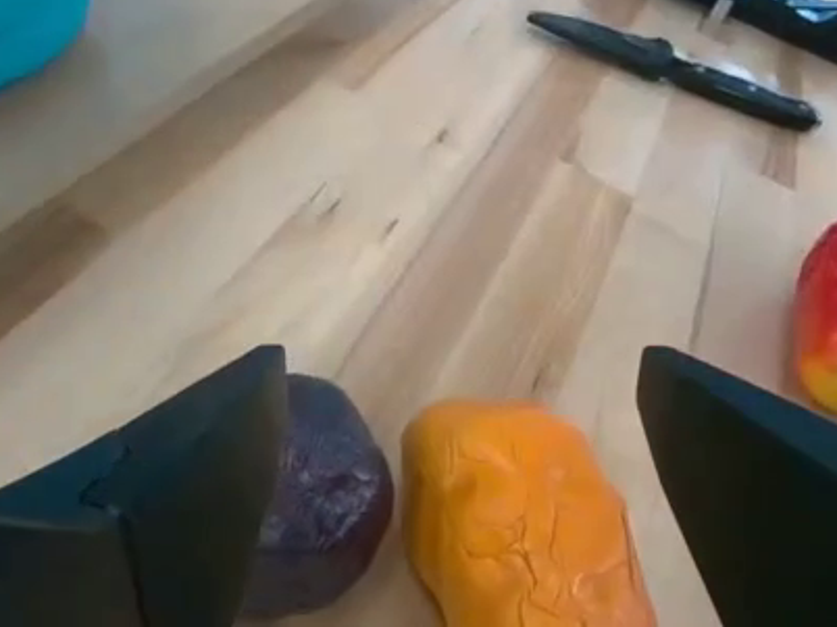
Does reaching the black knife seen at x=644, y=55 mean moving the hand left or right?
Going by the photo, right.

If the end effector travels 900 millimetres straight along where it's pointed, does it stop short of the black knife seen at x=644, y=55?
No

